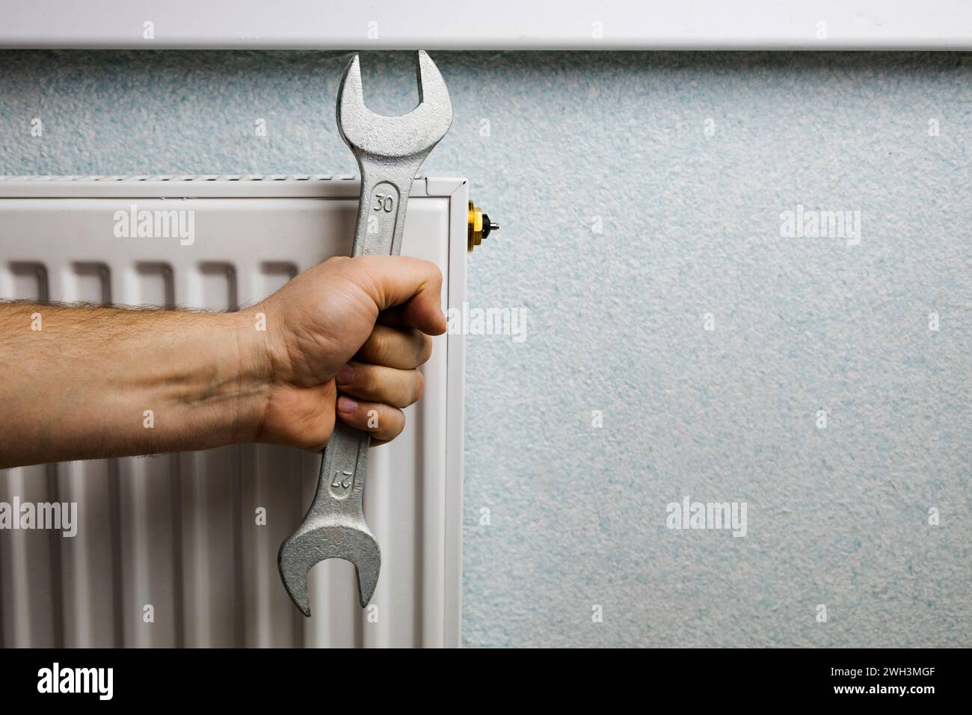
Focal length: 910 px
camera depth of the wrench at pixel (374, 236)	45.5 cm.
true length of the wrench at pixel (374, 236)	28.7 cm.
